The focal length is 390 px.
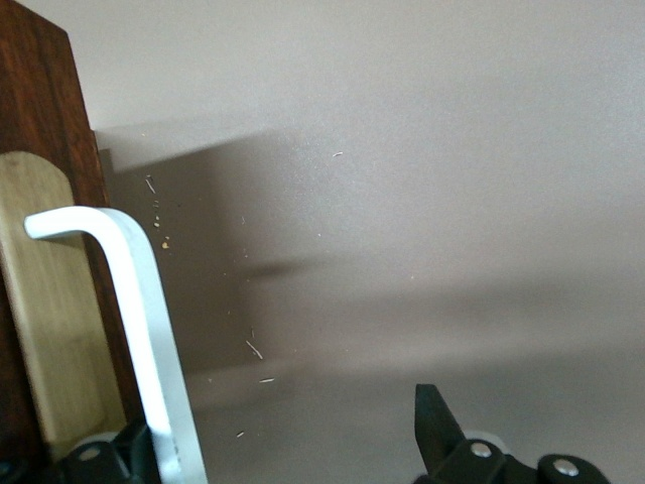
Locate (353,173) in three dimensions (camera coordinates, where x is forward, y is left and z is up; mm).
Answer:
(261, -18, 48)

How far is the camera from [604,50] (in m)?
0.232

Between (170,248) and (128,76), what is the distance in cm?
12.8

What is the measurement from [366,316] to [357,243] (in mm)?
50

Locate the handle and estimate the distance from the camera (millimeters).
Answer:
(141, 333), 118 millimeters

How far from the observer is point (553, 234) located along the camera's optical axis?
244mm

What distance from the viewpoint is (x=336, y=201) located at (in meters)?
0.264

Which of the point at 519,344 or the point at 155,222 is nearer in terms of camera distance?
the point at 519,344

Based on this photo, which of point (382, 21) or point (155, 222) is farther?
point (155, 222)

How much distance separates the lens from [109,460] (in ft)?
0.332

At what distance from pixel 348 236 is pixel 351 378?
0.099m

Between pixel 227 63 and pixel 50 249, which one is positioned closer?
pixel 50 249

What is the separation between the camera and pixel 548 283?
24.7 cm

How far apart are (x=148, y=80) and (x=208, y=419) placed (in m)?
0.252

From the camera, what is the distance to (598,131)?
0.773 ft

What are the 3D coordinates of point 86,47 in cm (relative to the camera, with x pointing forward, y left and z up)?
(28.3, 17.5, 14.5)

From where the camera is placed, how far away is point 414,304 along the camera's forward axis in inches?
10.27

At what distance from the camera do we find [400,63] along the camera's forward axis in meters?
0.251
